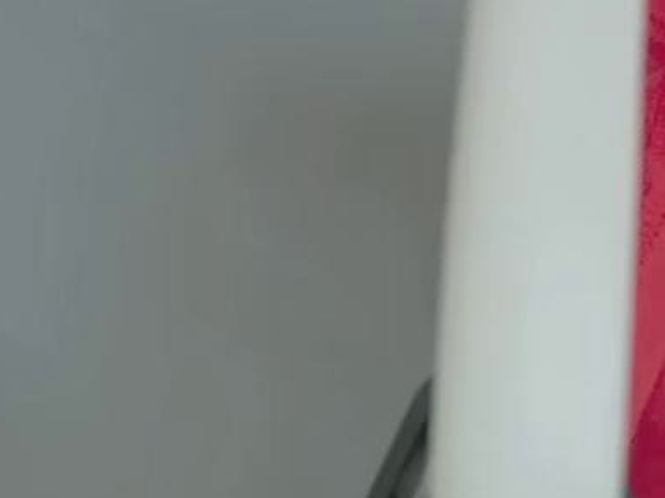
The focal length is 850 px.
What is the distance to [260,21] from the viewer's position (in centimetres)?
23.0

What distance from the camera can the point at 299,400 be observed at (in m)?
0.212

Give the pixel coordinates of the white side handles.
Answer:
[514,450]

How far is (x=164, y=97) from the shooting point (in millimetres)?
227

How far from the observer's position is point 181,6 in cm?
23.1

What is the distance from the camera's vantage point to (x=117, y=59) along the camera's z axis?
0.229 meters

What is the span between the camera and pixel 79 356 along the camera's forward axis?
0.216 metres
